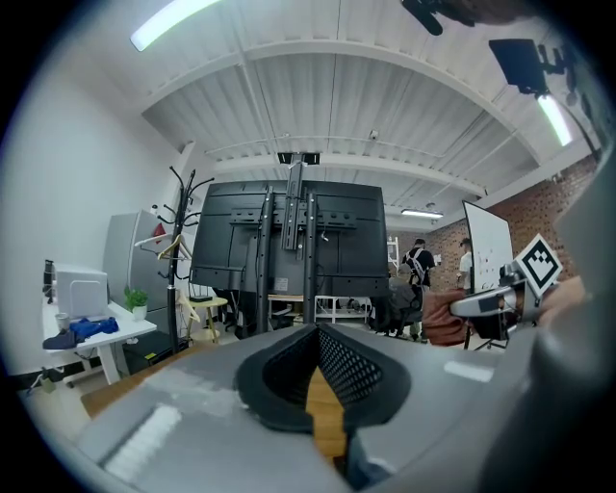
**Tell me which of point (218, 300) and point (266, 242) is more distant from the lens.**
point (218, 300)

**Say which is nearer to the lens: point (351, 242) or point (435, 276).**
point (351, 242)

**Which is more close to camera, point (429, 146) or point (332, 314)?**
point (429, 146)

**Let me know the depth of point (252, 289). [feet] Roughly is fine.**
2 feet

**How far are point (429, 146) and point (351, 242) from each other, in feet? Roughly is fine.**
7 feet

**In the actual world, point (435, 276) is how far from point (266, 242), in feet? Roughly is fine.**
14 feet

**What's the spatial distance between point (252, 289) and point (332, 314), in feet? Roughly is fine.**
8 feet

